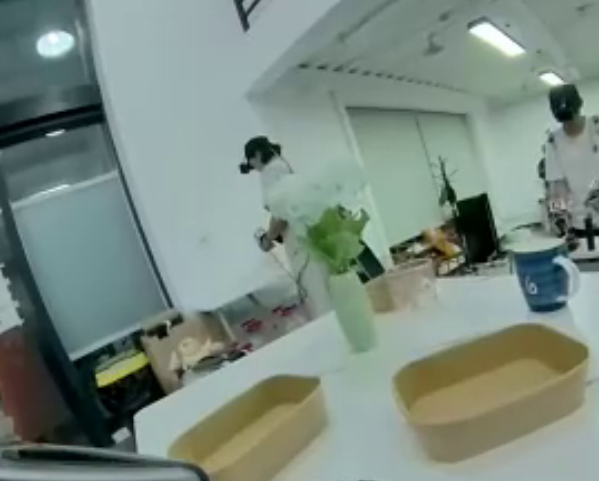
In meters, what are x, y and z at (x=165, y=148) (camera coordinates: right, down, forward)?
(-1.067, -0.754, 2.732)

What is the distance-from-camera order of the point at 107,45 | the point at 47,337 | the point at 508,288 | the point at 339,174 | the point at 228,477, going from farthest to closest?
1. the point at 107,45
2. the point at 47,337
3. the point at 508,288
4. the point at 339,174
5. the point at 228,477

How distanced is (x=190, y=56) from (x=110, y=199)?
140.0cm

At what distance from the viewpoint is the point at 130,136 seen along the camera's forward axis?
260.3 cm

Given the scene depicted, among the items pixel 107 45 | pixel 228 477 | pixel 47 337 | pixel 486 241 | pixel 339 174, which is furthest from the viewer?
pixel 486 241

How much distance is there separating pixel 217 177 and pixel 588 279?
110.27 inches

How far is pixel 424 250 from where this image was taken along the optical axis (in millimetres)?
3938

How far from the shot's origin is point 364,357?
1.542ft

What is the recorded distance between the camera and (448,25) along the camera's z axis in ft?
9.937

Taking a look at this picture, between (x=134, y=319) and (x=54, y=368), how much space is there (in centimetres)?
72.0

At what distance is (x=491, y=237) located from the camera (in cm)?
472.4

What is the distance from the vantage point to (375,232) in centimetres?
379.7

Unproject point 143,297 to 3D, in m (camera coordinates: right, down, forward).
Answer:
(-1.291, 0.424, 2.705)

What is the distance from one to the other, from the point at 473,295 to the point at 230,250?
2443mm

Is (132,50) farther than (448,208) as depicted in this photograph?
No

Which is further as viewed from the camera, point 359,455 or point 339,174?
point 339,174

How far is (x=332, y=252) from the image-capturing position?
0.441 m

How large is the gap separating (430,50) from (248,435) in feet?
11.370

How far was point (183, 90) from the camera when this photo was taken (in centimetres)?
287.7

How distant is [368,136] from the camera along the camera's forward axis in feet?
14.041

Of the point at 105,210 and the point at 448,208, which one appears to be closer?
the point at 105,210

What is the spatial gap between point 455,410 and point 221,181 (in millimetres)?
2859

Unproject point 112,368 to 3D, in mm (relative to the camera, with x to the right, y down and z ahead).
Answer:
(-1413, 874, 2276)
